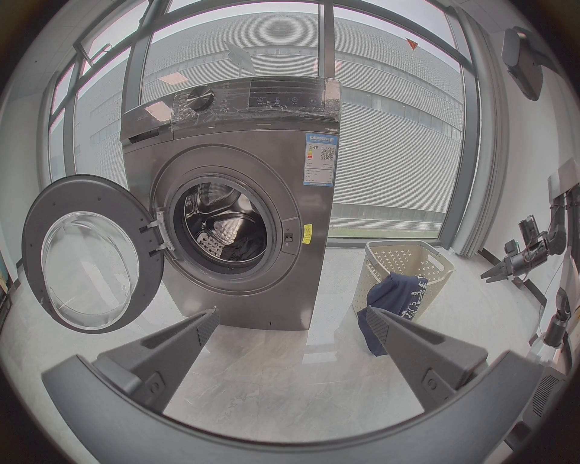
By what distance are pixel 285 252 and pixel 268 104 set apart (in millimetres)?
350

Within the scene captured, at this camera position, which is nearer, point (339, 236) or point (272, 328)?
point (272, 328)

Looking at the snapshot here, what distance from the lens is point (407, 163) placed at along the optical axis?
101.8 centimetres

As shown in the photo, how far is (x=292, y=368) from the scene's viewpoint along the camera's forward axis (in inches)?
18.22

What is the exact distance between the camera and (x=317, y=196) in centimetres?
34.7

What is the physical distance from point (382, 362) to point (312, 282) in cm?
47.3

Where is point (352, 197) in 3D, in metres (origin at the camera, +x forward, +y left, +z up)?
(1.151, -0.485, 0.260)

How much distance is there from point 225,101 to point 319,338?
2.728 ft

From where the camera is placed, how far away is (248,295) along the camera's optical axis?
0.490 meters

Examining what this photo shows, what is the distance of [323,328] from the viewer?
24.54 inches

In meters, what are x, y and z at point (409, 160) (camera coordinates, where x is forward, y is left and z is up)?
(1.007, -0.961, 0.571)

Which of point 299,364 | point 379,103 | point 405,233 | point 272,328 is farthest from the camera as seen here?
point 405,233

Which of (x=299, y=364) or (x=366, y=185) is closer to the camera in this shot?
(x=299, y=364)

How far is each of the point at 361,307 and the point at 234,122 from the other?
2.617 feet

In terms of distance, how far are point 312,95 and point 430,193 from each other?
1.534 meters

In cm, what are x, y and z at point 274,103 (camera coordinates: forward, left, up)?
(25.3, 3.1, 25.1)

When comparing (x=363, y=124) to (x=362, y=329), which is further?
(x=363, y=124)

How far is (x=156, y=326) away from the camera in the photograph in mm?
527

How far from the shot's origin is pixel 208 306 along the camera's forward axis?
540mm

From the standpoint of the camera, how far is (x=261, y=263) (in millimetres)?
438

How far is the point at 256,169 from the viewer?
0.327m

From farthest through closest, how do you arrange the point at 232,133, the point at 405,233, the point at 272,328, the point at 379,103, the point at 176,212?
the point at 405,233 → the point at 379,103 → the point at 272,328 → the point at 176,212 → the point at 232,133

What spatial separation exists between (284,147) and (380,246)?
0.579 meters
